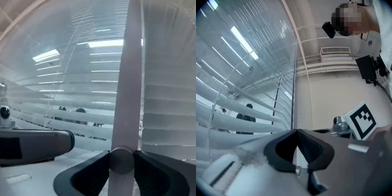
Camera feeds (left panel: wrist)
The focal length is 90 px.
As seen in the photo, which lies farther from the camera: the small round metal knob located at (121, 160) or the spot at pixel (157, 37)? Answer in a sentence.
Checking the small round metal knob located at (121, 160) against the spot at pixel (157, 37), the farther from the camera turns out to be the spot at pixel (157, 37).
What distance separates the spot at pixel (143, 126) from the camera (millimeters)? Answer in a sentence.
Looking through the camera, the spot at pixel (143, 126) is about 145 mm away.
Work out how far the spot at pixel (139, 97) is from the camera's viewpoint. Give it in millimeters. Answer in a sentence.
Seen from the camera, the spot at pixel (139, 97) lies at a depth of 109 mm.
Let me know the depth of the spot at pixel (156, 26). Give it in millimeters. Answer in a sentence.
The spot at pixel (156, 26) appears at a camera distance of 195 mm.
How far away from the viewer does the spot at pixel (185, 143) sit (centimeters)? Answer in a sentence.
From the viewpoint of this photo, the spot at pixel (185, 143) is 10.8 cm away.
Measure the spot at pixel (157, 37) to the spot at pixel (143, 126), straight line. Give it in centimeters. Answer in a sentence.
The Euclidean distance from the spot at pixel (157, 37) to the spot at pixel (143, 126) measures 22.0 cm.
